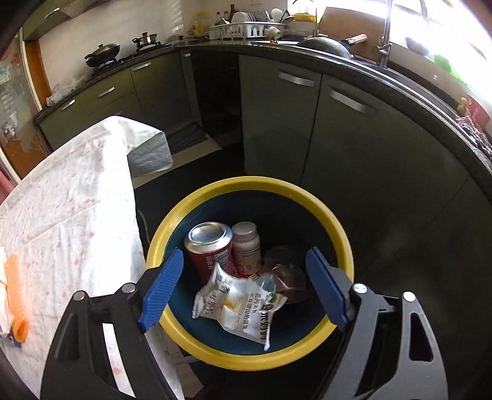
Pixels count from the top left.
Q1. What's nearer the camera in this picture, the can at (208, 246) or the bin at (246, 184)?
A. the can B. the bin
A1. A.

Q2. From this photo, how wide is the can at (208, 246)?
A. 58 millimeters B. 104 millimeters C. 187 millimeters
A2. A.

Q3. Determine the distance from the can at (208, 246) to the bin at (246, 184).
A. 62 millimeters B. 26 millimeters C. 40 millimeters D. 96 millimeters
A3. D.

